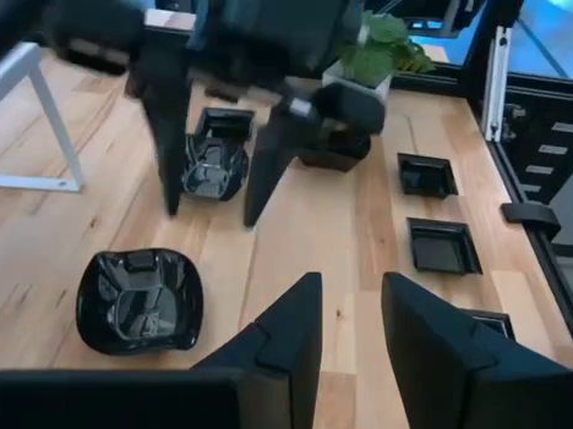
Depth-wise, along the approach, the plant pot @ column 344, row 150 lies in front of the fingers by 33.2 cm.
